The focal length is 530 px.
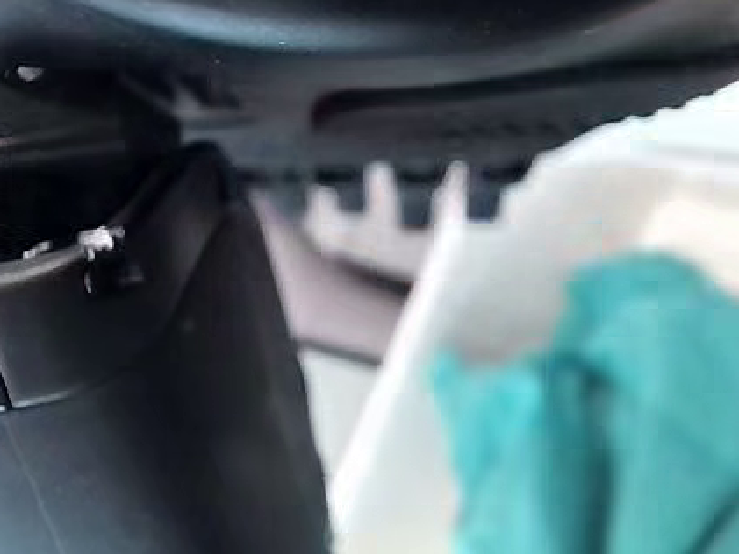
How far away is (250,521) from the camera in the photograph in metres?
0.07

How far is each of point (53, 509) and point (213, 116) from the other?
5.0 cm

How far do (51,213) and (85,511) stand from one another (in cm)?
3.4

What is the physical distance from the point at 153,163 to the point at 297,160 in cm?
2.7

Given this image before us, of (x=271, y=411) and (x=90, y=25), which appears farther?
(x=271, y=411)

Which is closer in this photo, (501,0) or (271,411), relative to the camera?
(501,0)

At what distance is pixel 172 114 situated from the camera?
0.211 ft

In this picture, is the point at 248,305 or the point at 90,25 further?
the point at 248,305

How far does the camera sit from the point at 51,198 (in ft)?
0.19

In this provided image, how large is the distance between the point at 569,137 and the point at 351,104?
32 millimetres

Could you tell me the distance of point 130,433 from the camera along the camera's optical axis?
0.184 feet

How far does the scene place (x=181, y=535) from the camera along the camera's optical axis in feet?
0.21

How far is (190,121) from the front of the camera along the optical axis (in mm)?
68

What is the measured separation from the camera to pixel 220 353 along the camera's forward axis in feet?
0.21

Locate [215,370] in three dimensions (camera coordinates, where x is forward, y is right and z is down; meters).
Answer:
(0.063, -0.019, 0.011)

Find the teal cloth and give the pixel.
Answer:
[638,461]

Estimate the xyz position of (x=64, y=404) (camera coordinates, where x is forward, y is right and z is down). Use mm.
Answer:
(53, -32, 13)

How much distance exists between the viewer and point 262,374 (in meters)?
0.07
